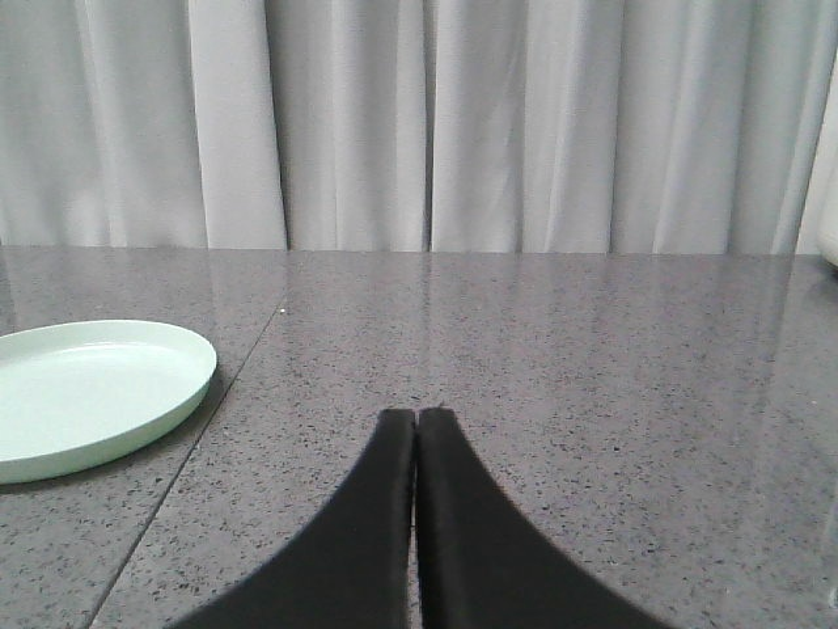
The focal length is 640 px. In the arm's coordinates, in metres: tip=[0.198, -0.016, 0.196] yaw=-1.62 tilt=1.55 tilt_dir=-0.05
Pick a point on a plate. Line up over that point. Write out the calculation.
Plate: at (92, 395)
Spot straight below the gripper: (419, 453)
Error right in the image ≈ -0.204 m
Error up in the image ≈ 0.261 m
Image right, in the arm's axes = (cos(yaw), sin(yaw)) = (cos(-1.62), sin(-1.62)) = (-0.049, -0.999)
Image up, in the arm's axes = (-sin(yaw), cos(yaw)) = (0.999, -0.049)
Move = error right * image right + error up * image up = -0.204 * (-0.049, -0.999) + 0.261 * (0.999, -0.049) = (0.271, 0.191) m
New position = tip + move = (0.198, -0.016) + (0.271, 0.191) = (0.469, 0.175) m
Distance to move = sqrt(0.271^2 + 0.191^2) = 0.332 m
Lined up before moving (within 0.02 m)? 0.332 >= 0.02, so no
